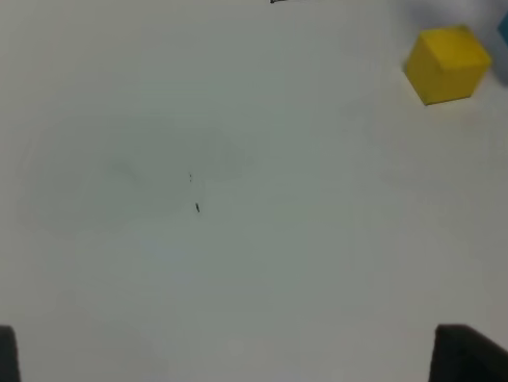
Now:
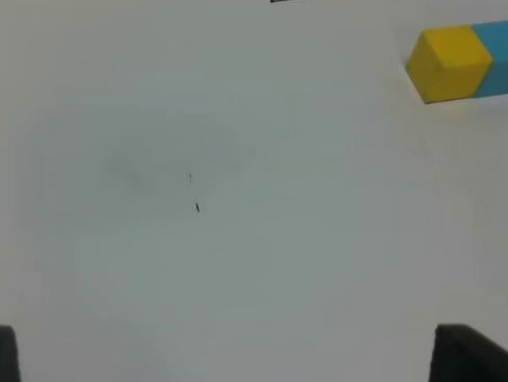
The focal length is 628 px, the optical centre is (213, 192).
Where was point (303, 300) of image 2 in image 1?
[302, 300]
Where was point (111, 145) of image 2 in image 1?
[112, 145]
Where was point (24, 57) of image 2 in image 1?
[25, 58]
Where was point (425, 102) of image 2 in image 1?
[424, 103]
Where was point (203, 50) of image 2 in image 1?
[203, 51]
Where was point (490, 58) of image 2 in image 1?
[489, 60]
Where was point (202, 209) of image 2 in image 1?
[202, 209]
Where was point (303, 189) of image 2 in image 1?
[302, 190]
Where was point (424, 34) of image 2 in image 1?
[422, 36]
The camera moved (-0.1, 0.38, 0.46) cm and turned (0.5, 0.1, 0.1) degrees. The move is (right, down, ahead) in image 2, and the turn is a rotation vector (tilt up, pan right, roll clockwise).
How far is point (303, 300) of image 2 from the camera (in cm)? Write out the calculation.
Match in image 1: (302, 300)
Lens distortion: small
Corrected for the turn = (302, 300) rotated by (-0.5, -0.1, -0.1) degrees = (301, 305)
Parallax in y = 305 − 300 = 5 px, too small to triangulate
Depth ≈ 37.5 cm
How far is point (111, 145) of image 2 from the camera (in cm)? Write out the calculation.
Match in image 1: (112, 145)
Lens distortion: small
Corrected for the turn = (112, 145) rotated by (-0.5, -0.1, -0.1) degrees = (111, 151)
Parallax in y = 151 − 145 = 6 px, too small to triangulate
Depth ≈ 43.4 cm
